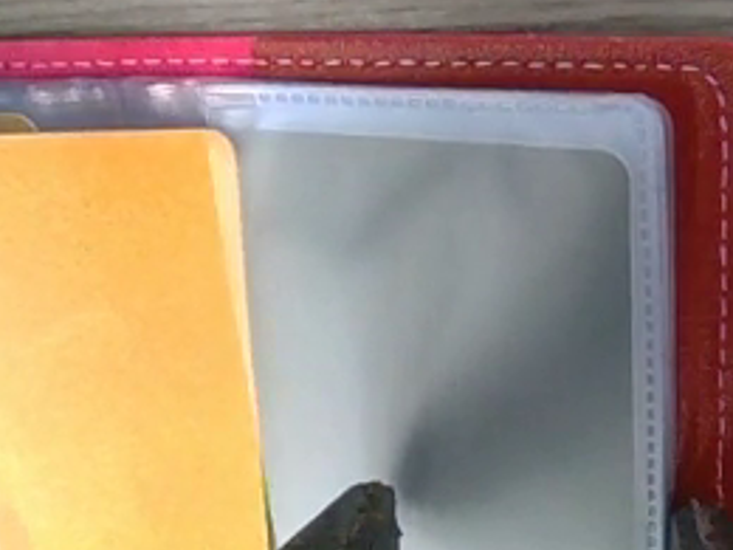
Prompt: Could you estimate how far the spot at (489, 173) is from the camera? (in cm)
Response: approx. 13.4 cm

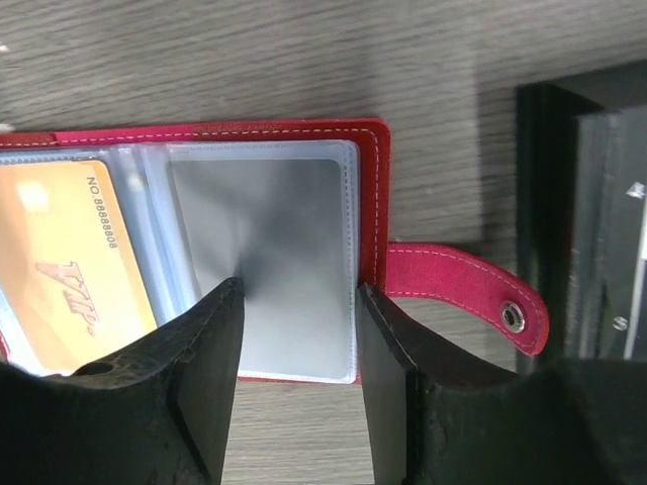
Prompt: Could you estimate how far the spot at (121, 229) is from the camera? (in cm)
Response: approx. 14.2 cm

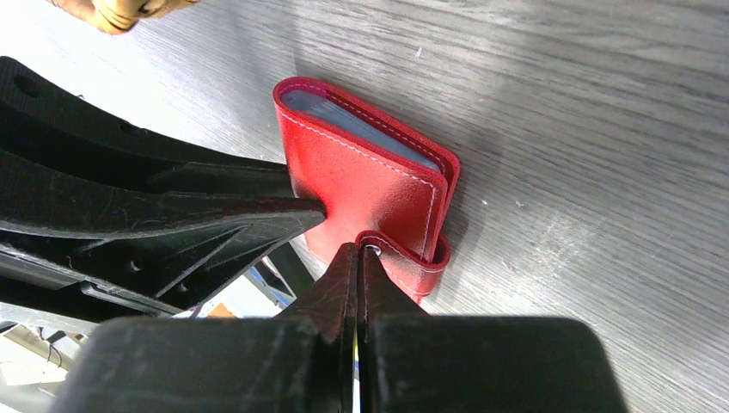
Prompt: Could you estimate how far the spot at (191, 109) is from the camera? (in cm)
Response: approx. 26.4 cm

